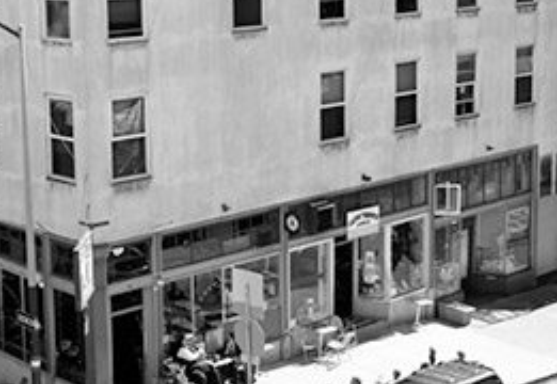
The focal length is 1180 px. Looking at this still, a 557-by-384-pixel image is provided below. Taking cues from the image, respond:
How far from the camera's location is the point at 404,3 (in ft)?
103

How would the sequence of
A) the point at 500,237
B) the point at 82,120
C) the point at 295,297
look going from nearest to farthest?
the point at 82,120 < the point at 295,297 < the point at 500,237

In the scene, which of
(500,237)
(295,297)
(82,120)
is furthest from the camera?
(500,237)

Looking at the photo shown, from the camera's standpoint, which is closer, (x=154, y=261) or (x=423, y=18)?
(x=154, y=261)

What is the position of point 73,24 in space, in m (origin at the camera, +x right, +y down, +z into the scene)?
(-4.34, -3.55, 24.71)

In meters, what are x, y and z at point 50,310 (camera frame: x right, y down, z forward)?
(-4.93, 2.56, 25.52)

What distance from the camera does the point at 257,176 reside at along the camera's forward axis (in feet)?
93.6

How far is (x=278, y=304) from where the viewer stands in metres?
29.8

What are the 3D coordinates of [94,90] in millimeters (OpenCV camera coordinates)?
(-3908, -2152, 24936)

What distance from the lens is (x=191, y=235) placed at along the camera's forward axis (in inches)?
1088

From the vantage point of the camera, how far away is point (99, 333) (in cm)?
2610

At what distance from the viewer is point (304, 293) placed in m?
30.5

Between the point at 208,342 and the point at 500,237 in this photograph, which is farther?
the point at 500,237

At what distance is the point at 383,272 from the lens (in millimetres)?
32373

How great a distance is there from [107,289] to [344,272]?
7892 millimetres

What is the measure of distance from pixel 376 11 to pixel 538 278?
11.2 m

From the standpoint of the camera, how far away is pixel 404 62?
31.7 metres

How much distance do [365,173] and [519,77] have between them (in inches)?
274

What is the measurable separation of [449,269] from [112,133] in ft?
41.9

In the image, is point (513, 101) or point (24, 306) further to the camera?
point (513, 101)

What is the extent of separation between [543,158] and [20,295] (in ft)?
55.7

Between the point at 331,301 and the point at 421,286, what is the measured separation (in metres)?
3.42

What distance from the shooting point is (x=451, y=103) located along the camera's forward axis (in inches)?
1308
